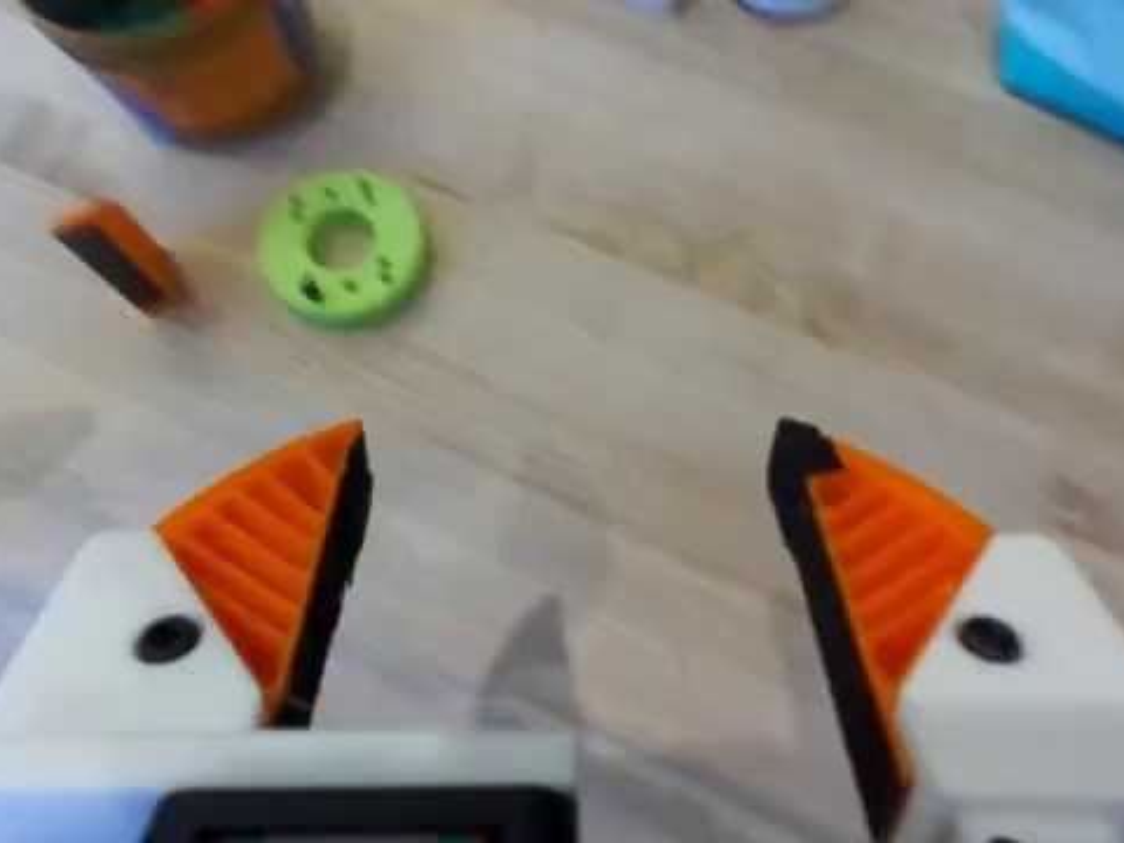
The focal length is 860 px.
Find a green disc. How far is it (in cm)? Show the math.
Location: (350, 293)
Endpoints: (258, 248), (427, 248)
Apparent size = 427 - 258 = 169 px
Physical size ≈ 9.1 cm
Distance = focal length × physical size / apparent size = 860 × 9.1 / 169 = 46.3 cm
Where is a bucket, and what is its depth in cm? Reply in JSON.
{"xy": [200, 62], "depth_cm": 42.9}
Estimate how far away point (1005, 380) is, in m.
0.443
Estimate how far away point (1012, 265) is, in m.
0.463
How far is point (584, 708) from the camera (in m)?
0.398
